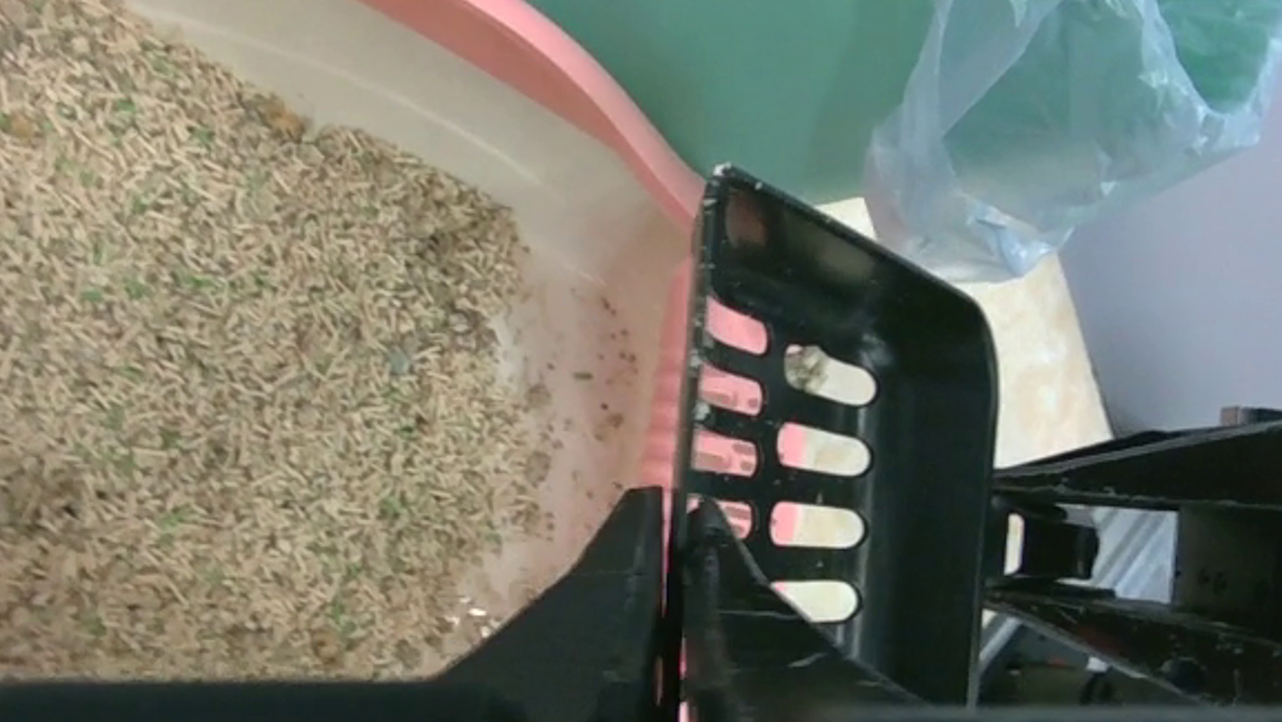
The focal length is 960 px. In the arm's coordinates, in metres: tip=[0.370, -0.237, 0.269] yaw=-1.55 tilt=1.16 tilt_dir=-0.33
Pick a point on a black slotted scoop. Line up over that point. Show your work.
Black slotted scoop: pixel (836, 429)
Where the gripper would land: (241, 535)
Offset right in the image: about 0.058 m
Offset up in the image: about 0.021 m
Image right, in the arm's axes = (cos(yaw), sin(yaw)) = (cos(-1.55), sin(-1.55)) = (0.021, -1.000)
Image up, in the arm's axes = (-sin(yaw), cos(yaw)) = (1.000, 0.021)
Move = offset right * image right + offset up * image up = 0.058 * (0.021, -1.000) + 0.021 * (1.000, 0.021) = (0.022, -0.058) m
Target = tip + move = (0.370, -0.237) + (0.022, -0.058) = (0.392, -0.295) m
Distance to move = sqrt(0.022^2 + (-0.058)^2) = 0.062 m
Already lined up (within 0.02 m)? 0.062 >= 0.02, so no
